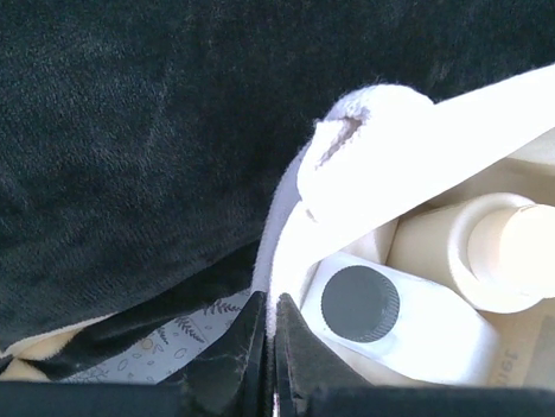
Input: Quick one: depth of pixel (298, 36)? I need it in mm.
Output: 171mm, roughly.
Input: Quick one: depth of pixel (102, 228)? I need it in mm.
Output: 184mm, roughly.
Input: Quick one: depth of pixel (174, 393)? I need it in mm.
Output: 33mm, roughly.
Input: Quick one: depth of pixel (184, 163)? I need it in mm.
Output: 180mm, roughly.
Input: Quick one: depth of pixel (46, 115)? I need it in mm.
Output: 151mm, roughly.
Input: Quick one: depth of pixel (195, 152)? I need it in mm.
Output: 179mm, roughly.
